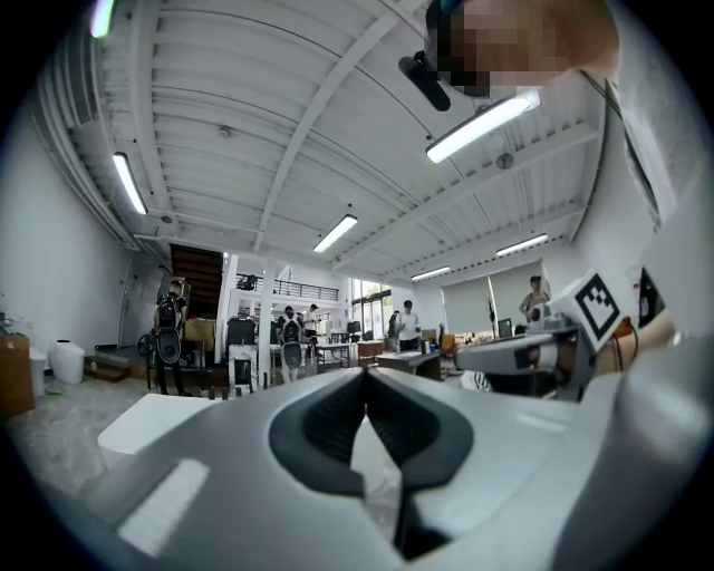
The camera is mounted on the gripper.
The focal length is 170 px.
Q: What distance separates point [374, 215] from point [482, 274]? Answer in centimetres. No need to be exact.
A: They're about 366 cm apart.
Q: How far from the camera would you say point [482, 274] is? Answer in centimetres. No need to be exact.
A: Point [482, 274] sits about 414 cm away.
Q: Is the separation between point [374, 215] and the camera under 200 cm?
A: No
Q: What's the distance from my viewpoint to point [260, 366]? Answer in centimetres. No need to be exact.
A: Maybe 266 cm.
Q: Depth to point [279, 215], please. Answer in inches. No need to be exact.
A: Roughly 94 in.
